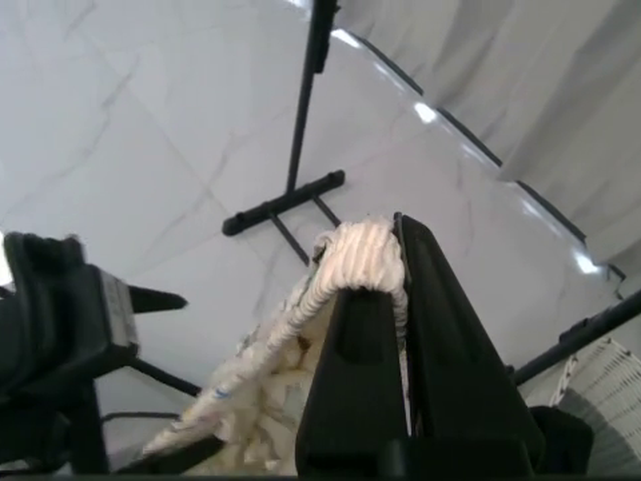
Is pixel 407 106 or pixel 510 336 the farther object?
pixel 407 106

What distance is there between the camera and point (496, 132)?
1.48 m

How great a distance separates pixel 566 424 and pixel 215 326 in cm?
76.4

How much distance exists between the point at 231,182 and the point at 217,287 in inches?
13.32

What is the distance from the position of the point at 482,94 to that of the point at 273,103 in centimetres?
72.5

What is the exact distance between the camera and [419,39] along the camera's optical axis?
5.029 feet

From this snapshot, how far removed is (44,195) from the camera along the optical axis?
3.754 feet

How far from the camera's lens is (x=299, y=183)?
4.354ft

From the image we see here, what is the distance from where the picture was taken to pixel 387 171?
141.2cm

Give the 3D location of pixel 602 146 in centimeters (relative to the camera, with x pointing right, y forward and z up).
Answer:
(84.9, 123.4, 28.4)

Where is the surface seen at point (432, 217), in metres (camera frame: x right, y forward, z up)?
(0.350, 1.340, 0.073)

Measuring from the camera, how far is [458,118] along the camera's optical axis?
1.56 m

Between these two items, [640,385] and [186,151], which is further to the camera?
[186,151]

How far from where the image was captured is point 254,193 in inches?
49.99

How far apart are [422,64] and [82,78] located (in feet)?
3.72

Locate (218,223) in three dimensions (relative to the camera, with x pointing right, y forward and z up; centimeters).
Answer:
(-27.2, 119.0, 4.5)

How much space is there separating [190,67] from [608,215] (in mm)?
1453

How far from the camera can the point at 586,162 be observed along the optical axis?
1287 mm

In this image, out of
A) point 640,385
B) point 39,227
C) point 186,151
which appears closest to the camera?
point 640,385

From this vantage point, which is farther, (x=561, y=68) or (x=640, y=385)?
(x=561, y=68)

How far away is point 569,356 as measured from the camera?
2.123ft

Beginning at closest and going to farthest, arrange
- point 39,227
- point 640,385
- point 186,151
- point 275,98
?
1. point 640,385
2. point 39,227
3. point 186,151
4. point 275,98

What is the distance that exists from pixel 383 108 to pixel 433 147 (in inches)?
9.27
